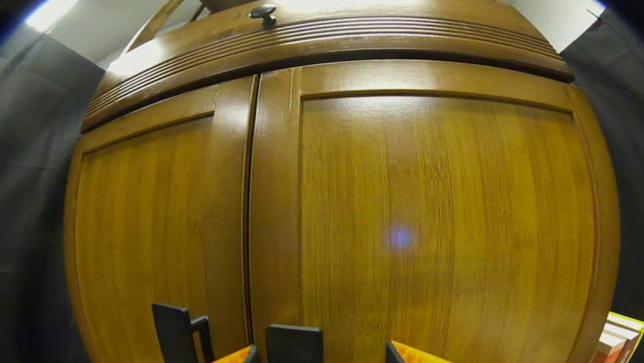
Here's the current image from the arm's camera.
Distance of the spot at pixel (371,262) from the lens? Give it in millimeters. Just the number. 139
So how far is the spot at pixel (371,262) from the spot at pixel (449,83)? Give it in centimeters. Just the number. 14.1
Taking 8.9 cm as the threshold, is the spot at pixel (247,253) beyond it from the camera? Yes
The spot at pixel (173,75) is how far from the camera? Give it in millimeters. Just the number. 217
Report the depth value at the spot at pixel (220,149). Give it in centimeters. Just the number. 17.8
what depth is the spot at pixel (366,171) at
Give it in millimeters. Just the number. 152
